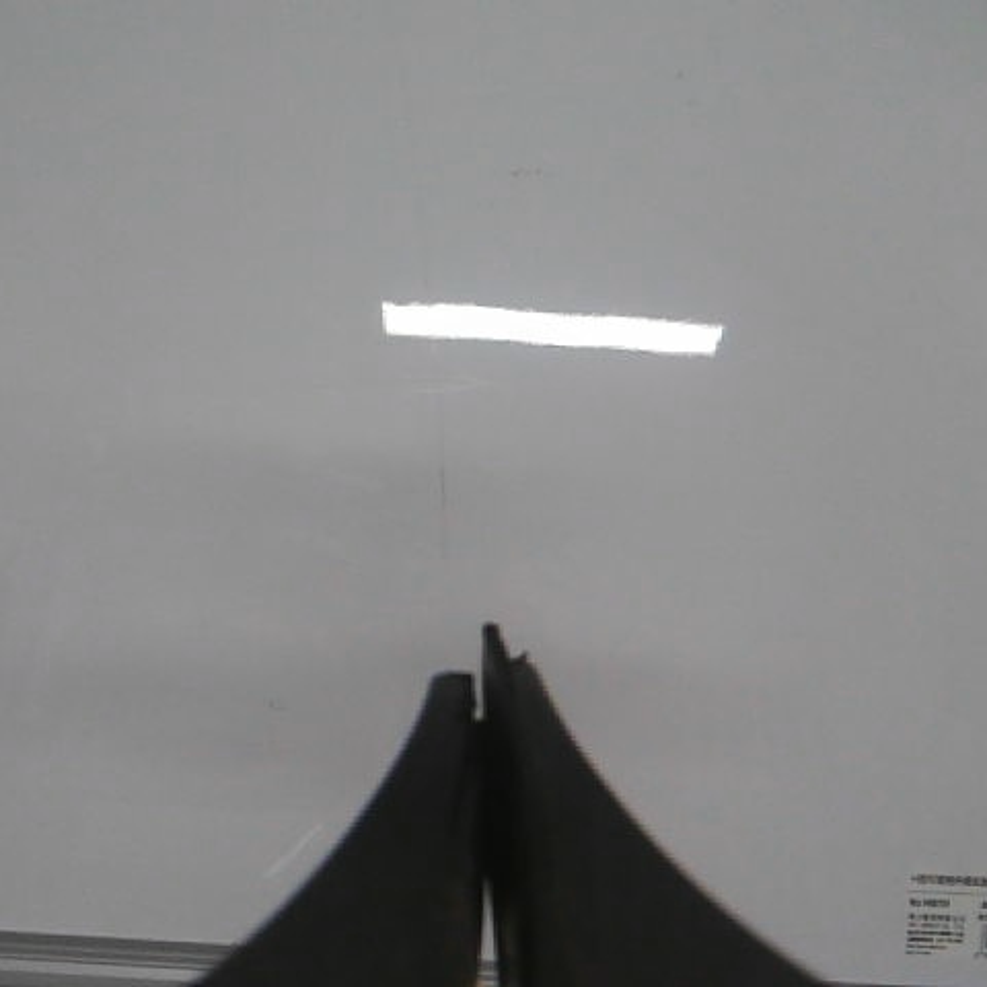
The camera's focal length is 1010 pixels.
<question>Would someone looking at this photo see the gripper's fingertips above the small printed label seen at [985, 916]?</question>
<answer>yes</answer>
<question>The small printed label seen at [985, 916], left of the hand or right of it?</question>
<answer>right</answer>
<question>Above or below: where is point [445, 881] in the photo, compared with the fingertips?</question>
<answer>below</answer>
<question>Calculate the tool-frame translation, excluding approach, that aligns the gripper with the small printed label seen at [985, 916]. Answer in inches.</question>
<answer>6.3 in right; 6.9 in down</answer>
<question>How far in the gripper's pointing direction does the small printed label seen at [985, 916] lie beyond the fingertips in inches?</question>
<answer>6.2 in</answer>
